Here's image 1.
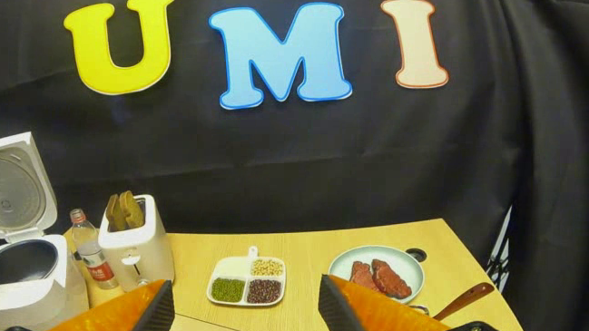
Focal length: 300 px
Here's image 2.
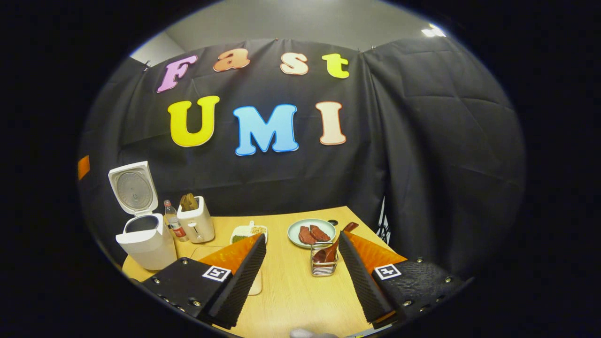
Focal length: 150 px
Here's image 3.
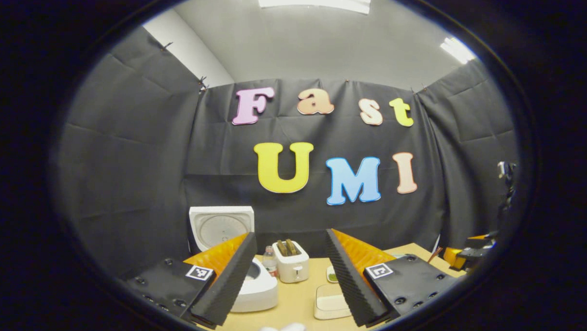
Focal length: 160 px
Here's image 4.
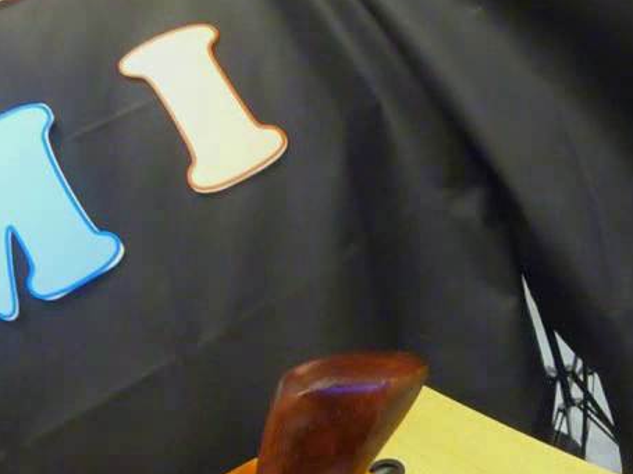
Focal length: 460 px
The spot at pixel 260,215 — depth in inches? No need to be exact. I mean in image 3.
35 inches
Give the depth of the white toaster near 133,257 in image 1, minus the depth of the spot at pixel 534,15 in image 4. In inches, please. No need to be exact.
-3 inches
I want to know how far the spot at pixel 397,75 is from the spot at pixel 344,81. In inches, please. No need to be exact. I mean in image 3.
70 inches
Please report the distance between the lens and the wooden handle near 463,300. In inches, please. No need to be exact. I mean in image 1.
11 inches
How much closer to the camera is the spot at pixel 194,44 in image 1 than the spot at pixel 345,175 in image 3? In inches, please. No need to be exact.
9 inches
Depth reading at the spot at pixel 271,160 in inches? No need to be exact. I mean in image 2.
32 inches
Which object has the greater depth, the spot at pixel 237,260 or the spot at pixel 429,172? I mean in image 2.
the spot at pixel 429,172
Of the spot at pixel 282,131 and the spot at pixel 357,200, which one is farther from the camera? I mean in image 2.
the spot at pixel 357,200
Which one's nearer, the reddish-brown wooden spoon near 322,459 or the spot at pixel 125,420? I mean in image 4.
the reddish-brown wooden spoon near 322,459
